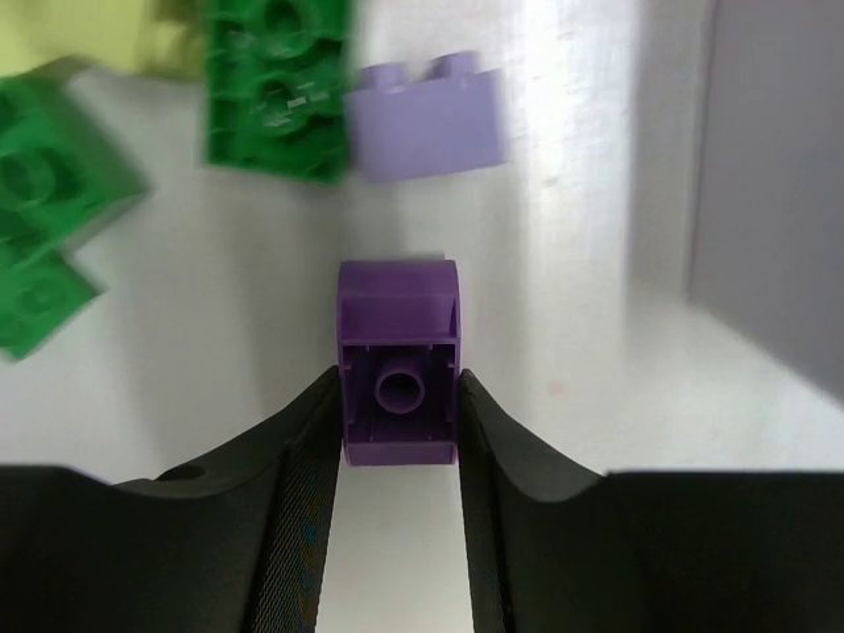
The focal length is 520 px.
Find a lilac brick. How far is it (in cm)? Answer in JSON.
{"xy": [429, 121], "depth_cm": 10.8}
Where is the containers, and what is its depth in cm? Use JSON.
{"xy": [778, 198], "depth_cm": 11.2}
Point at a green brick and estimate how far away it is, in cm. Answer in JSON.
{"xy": [277, 86], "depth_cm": 11.5}
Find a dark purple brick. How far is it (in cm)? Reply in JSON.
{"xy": [398, 346], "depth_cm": 14.0}
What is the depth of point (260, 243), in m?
0.146
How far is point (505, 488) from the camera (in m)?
0.069
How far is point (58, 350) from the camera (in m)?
0.154
